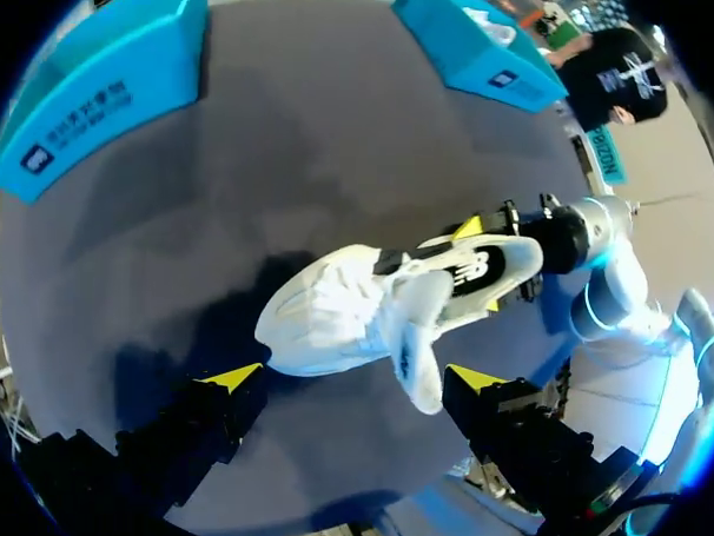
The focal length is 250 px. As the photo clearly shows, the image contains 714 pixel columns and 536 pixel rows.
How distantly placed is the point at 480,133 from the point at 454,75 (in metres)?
0.12

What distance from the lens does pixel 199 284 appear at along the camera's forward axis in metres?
0.22

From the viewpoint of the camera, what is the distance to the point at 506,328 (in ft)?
1.13

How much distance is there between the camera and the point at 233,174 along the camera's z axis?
23.3 centimetres

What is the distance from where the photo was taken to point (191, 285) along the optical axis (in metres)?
0.21

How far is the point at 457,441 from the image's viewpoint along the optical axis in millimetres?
304

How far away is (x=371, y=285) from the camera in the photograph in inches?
7.87

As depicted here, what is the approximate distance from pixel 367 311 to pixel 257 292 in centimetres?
11.7

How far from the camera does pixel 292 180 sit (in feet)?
0.83

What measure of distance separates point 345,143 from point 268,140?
0.305 ft

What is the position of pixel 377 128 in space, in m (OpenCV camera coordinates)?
(0.027, -0.183, 0.291)

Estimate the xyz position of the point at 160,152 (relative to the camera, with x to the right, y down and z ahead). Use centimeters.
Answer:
(-23.0, -13.8, 20.1)

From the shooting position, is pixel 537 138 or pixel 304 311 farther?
pixel 537 138

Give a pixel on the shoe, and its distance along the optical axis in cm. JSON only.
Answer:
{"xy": [336, 317], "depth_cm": 18.9}

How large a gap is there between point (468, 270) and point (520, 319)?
0.19 meters

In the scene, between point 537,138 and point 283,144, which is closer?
point 283,144

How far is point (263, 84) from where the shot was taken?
24.4cm
